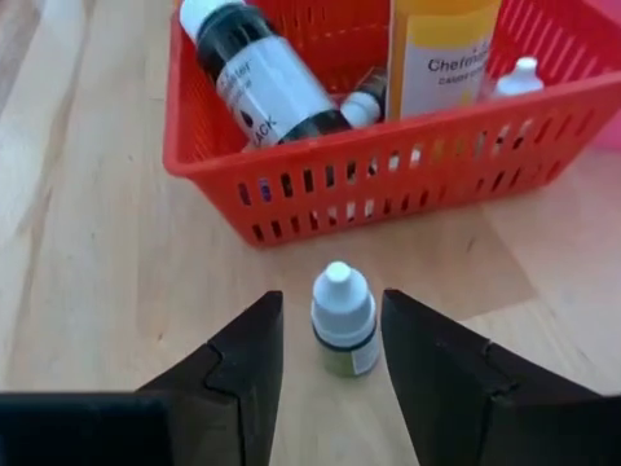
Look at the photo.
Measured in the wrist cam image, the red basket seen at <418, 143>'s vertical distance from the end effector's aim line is 1.5 inches up.
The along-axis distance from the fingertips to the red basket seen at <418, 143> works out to 1.2 inches.
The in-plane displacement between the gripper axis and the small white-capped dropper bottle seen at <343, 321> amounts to 0.1 inches to the right and 0.1 inches down.
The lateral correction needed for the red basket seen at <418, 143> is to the right.
